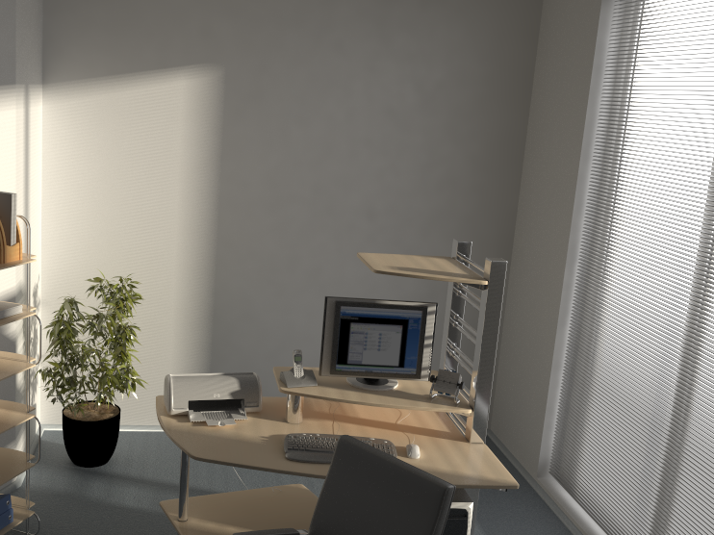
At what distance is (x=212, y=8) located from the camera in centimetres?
501

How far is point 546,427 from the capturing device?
5.11 metres

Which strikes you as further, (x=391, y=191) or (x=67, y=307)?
(x=391, y=191)

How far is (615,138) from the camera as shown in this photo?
15.6ft

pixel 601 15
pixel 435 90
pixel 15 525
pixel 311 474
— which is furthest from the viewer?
pixel 435 90

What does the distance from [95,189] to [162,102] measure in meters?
0.66

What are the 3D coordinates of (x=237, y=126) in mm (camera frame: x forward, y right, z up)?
(5184, -731, 859)

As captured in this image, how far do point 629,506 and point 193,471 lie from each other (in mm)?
2397

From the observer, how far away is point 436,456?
12.0 feet

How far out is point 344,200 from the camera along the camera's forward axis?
17.7 feet

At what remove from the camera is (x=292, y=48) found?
5.15 m

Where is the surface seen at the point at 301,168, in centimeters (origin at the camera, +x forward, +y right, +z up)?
(531, -35, 61)

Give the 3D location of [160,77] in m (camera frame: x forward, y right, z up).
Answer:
(5.04, -1.17, 1.13)

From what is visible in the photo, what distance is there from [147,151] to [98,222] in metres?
0.53

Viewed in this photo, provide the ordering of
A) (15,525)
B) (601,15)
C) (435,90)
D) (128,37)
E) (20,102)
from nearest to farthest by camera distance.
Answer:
(15,525)
(20,102)
(601,15)
(128,37)
(435,90)

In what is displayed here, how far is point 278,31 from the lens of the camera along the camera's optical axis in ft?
16.8

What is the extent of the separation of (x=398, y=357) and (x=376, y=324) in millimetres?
190

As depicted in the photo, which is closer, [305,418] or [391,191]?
[305,418]

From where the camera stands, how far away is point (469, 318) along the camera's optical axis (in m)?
5.74

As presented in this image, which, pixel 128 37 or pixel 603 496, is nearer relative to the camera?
pixel 603 496

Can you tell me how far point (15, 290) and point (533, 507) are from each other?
309cm

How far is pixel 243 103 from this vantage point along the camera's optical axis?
5.17m

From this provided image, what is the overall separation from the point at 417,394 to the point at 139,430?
7.52ft
